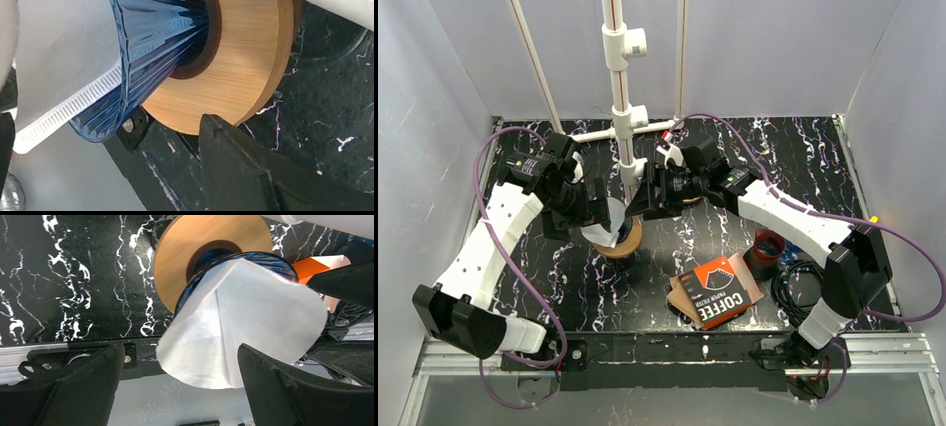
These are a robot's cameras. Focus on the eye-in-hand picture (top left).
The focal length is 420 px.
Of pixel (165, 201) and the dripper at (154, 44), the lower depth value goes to the dripper at (154, 44).
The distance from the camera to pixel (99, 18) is 15.6 cm.
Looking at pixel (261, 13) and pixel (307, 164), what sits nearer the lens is pixel (261, 13).
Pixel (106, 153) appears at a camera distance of 56.7 cm.
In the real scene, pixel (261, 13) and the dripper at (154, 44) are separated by 4.8 cm, point to point.
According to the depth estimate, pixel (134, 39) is 15.6 cm from the camera.
